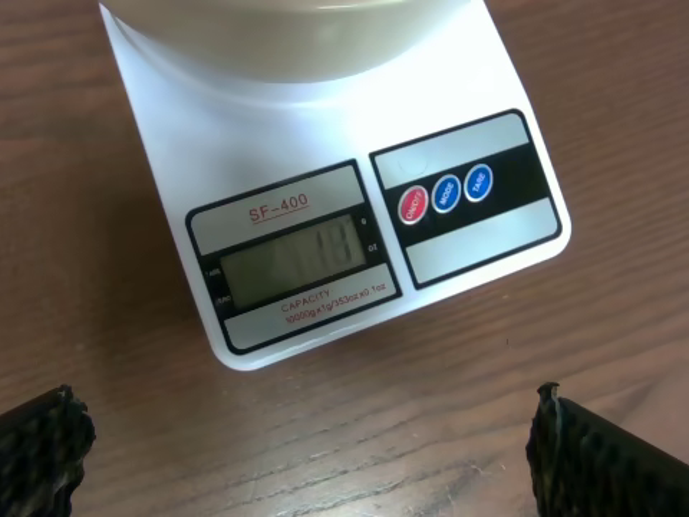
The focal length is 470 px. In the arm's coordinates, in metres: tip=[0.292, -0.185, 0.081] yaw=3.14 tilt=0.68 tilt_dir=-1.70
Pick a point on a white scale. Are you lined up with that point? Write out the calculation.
White scale: pixel (359, 188)
Spot straight below the gripper: (287, 393)
Error right in the image ≈ 0.024 m
Error up in the image ≈ 0.076 m
Image right, in the arm's axes = (cos(yaw), sin(yaw)) = (cos(3.14), sin(3.14)) = (-1.000, 0.002)
Image up, in the arm's axes = (-sin(yaw), cos(yaw)) = (-0.002, -1.000)
Move = error right × image right + error up × image up = 0.024 × (-1.000, 0.002) + 0.076 × (-0.002, -1.000) = (-0.024, -0.076) m
New position = tip + move = (0.292, -0.185) + (-0.024, -0.076) = (0.268, -0.261) m
Length of the move = √((-0.024)² + (-0.076)²) = 0.080 m
Lined up (within 0.02 m)? 0.080 ≥ 0.02, so no
